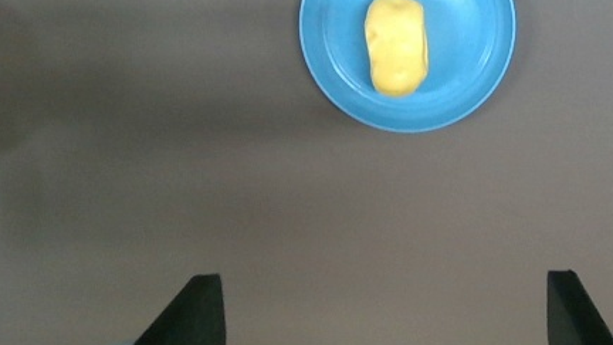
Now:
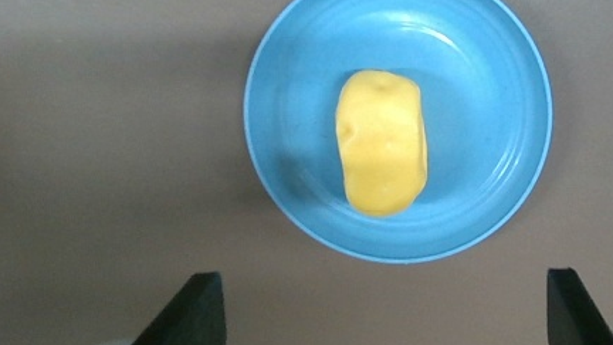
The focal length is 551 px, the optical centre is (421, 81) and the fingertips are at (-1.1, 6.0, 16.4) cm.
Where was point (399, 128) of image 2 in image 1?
[409, 33]
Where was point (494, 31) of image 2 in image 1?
out of view
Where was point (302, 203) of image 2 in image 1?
[341, 91]
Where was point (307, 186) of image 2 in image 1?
[344, 78]
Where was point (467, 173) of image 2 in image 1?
[456, 70]
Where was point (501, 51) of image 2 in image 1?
out of view
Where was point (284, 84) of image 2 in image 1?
[326, 7]
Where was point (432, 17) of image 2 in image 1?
out of view
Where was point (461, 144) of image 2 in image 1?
[452, 49]
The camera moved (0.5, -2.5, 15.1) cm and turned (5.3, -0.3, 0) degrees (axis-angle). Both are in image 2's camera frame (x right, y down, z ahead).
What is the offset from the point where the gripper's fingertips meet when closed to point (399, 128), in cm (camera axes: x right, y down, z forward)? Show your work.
Same point in image 1: (409, 33)
Lens distortion: small
With the camera's turn undone = (409, 33) rotated by (-5.3, 0.3, 0) degrees = (412, 84)
Parallax in y = 84 - 128 = -44 px
Pixels from centre = 84 - 81 = 3 px
Depth = (focal length × move down - pixels from centre × move ahead) / parallax = (551 × (-2.5) - 3 × 15.1) / (-44) = (-1377.5 - 45.3) / (-44) = -1422.8 / (-44) = 32.3 cm
Right of the camera = (x - centre x) × depth / focal length = (399 - 421) × 32.3 / 551 = -1.3 cm
Down from the camera = (y - centre y) × depth / focal length = (128 - 81) × 32.3 / 551 = 2.8 cm
Offset = (right, down, depth) - fingertips = (-1.3, 2.8, 32.3) - (-1.1, 6.0, 16.4) = (-0.2, -3.2, 15.9) cm
Is that point where the fingertips would close? no
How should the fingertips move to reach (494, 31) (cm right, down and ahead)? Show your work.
Same point in image 1: out of view, so can't triangulate
Estimated depth ≈ 35.3 cm
Right of the camera = (x - centre x) × depth / focal length = (494 - 421) × 35.3 / 551 = 4.7 cm
Down from the camera = (y - centre y) × depth / focal length = (31 - 81) × 35.3 / 551 = -3.2 cm
Offset = (right, down, depth) - fingertips = (4.7, -3.2, 35.3) - (-1.1, 6.0, 16.4) = (5.8, -9.2, 18.9) cm
Is that point where the fingertips would close? no
